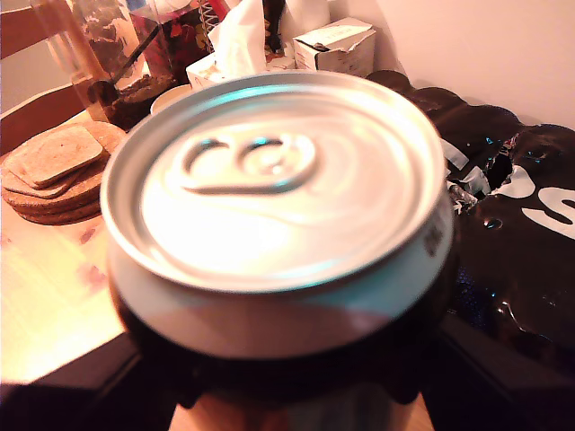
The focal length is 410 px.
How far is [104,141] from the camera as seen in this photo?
1.912 feet

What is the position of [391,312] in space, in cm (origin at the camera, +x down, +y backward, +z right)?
(1.7, -7.2, 1.7)

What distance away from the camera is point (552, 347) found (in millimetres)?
266

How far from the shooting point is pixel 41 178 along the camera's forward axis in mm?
521

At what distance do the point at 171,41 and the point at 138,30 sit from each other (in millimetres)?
57

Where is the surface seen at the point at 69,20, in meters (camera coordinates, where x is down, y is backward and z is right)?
(-0.322, -0.663, -0.364)

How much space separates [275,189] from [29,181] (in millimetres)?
557

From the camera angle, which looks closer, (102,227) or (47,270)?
(47,270)

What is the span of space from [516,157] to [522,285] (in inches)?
5.72

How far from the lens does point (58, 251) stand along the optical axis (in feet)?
1.643

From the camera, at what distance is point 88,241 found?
50.8cm

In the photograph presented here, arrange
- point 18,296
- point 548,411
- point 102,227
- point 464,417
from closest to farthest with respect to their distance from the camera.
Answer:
point 548,411
point 464,417
point 18,296
point 102,227

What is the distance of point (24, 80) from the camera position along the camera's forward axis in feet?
2.450

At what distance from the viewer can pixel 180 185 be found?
0.085 meters

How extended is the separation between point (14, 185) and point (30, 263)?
115 mm

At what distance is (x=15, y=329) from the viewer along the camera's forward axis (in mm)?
431

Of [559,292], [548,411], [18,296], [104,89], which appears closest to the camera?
[548,411]

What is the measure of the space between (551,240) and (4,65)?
86.9 cm

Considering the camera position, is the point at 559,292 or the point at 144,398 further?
the point at 559,292

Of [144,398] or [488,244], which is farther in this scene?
[488,244]

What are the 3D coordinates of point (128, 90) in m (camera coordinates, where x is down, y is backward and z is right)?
(-0.209, -0.668, -0.271)

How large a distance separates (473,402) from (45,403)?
82 millimetres

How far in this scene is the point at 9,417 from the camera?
5.4 centimetres
